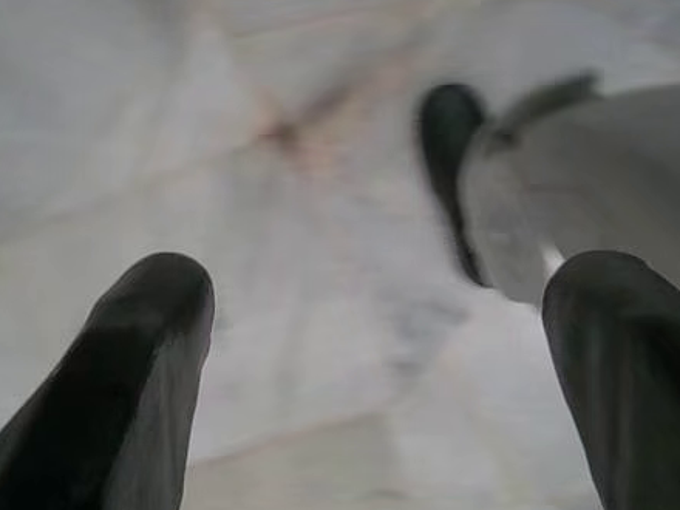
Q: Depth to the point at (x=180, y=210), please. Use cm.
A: About 59.2 cm.
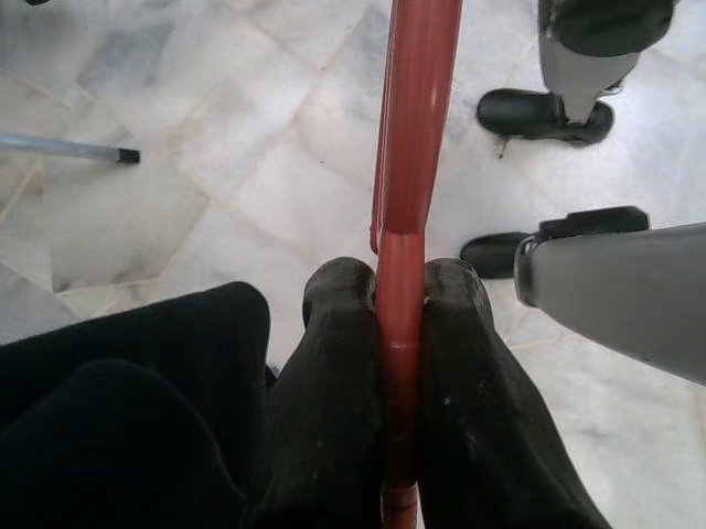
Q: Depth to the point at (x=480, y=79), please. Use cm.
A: About 65.9 cm.
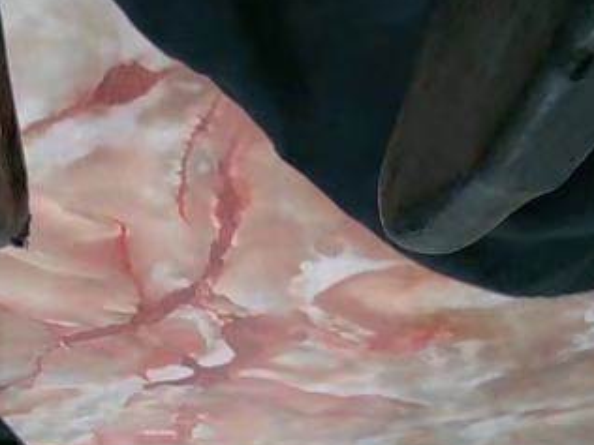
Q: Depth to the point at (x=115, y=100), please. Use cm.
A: About 22.7 cm.
